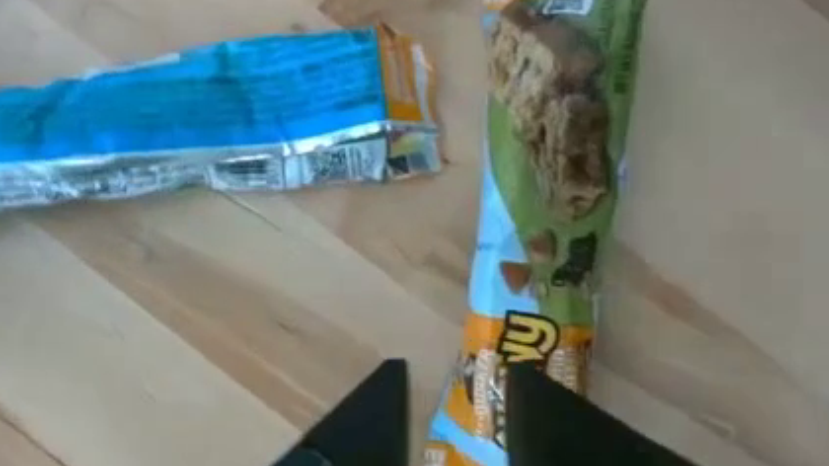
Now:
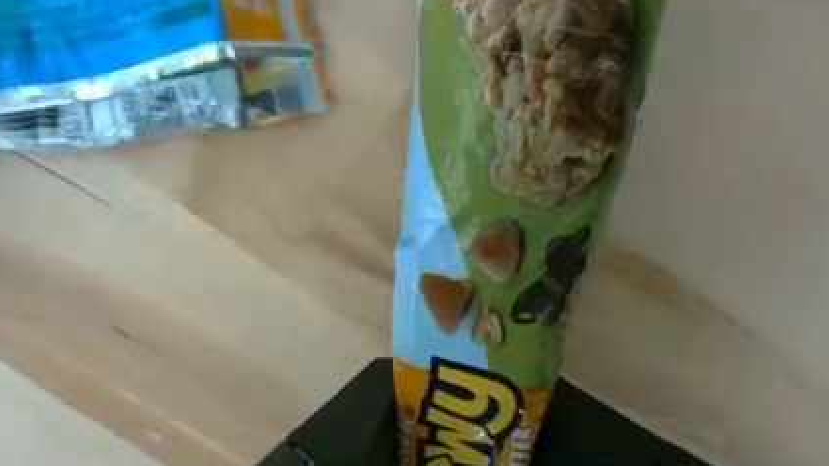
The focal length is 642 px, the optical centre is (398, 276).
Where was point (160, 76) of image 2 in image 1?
[337, 141]
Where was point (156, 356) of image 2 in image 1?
[306, 344]
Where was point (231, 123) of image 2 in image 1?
[377, 177]
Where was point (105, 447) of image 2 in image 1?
[260, 413]
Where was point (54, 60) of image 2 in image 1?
[266, 129]
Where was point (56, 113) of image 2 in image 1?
[263, 164]
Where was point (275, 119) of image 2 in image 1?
[406, 176]
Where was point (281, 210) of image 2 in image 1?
[405, 239]
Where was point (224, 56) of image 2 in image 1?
[383, 129]
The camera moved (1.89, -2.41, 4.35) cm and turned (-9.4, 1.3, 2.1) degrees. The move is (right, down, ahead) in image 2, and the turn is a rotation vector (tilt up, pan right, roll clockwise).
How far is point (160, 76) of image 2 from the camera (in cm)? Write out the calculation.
Match in image 1: (337, 141)
Lens distortion: small
Without the rotation = (337, 141) rotated by (9.4, -1.3, -2.1) degrees = (312, 28)
Disparity in x = 312 - 160 = 152 px
Pixels from centre = 312 - 398 = -86 px
Depth = (focal length * move right - pixels from centre * move ahead) / disparity = (642 * 1.89 - (-86) * 4.35) / 152 = (1213.38 - (-374.1)) / 152 = 1587.48 / 152 = 10.4 cm
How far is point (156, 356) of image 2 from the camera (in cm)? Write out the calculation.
Match in image 1: (306, 344)
Lens distortion: small
Without the rotation = (306, 344) rotated by (9.4, -1.3, -2.1) degrees = (292, 242)
Disparity in x = 292 - 156 = 136 px
Pixels from centre = 292 - 398 = -106 px
Depth = (focal length * move right - pixels from centre * move ahead) / disparity = (642 * 1.89 - (-106) * 4.35) / 136 = (1213.38 - (-461.1)) / 136 = 1674.48 / 136 = 12.3 cm
